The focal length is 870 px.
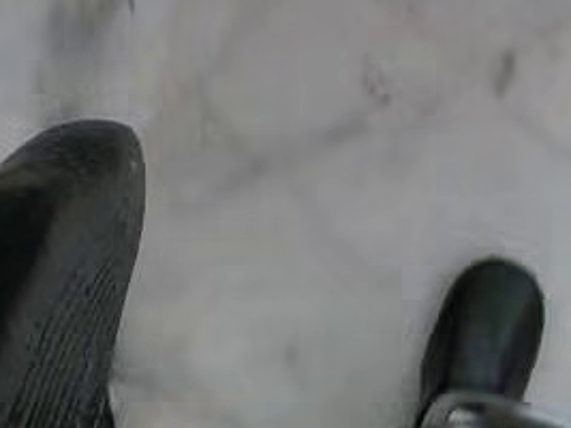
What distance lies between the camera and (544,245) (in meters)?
0.63

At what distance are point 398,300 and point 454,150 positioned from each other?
11.8 cm

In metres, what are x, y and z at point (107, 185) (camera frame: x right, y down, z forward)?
(-0.018, -0.003, 0.087)

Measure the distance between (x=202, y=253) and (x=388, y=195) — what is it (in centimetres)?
15.2

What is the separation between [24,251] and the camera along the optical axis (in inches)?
2.74

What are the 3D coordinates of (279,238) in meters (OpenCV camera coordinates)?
(-0.005, 0.018, 0.673)

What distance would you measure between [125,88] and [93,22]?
0.220 ft

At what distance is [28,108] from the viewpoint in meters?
0.72

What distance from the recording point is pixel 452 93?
2.121 feet

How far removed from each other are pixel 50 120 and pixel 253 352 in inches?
9.94

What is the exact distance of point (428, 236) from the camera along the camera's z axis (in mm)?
649

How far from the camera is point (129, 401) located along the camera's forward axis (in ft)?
2.29

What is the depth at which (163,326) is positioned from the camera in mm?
692

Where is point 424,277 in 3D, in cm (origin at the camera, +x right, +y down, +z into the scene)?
(10.2, 4.6, 65.0)

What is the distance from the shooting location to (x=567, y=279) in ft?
2.07

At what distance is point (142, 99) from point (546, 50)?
320mm

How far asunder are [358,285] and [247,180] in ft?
0.38

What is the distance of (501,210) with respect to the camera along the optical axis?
638 millimetres
